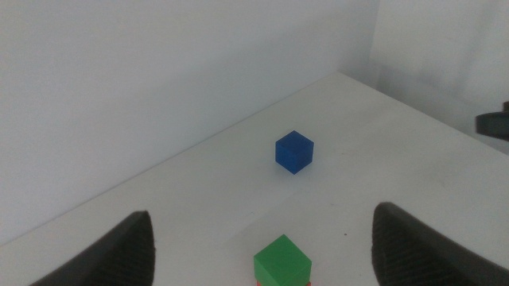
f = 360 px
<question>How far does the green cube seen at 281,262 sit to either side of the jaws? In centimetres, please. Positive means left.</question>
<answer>-2.8</answer>
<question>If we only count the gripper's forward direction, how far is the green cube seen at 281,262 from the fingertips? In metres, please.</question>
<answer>0.249</answer>
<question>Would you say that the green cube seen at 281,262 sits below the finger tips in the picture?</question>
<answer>yes</answer>
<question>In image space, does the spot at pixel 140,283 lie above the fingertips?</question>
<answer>no</answer>
